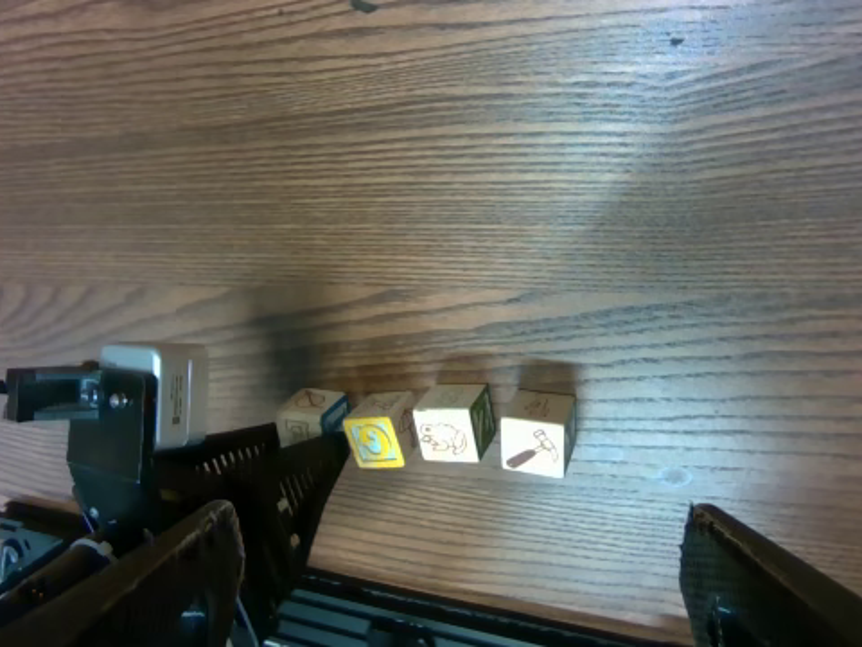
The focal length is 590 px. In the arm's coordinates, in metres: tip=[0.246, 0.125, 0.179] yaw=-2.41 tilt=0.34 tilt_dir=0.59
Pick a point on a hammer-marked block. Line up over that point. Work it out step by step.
Hammer-marked block: pixel (537, 443)
Where the gripper would land: (599, 252)
Offset right in the image: about -0.017 m
Offset up in the image: about -0.084 m
Image right, in the arm's axes = (cos(yaw), sin(yaw)) = (cos(-2.41), sin(-2.41)) = (-0.744, -0.668)
Image up, in the arm's axes = (-sin(yaw), cos(yaw)) = (0.668, -0.744)
Move = offset right * image right + offset up * image up = -0.017 * (-0.744, -0.668) + (-0.084) * (0.668, -0.744) = (-0.043, 0.074) m
Target = tip + move = (0.246, 0.125) + (-0.043, 0.074) = (0.203, 0.199) m
Length of the move = sqrt((-0.043)^2 + 0.074^2) = 0.086 m
Lined up before the move (within 0.02 m)? 0.086 >= 0.02, so no
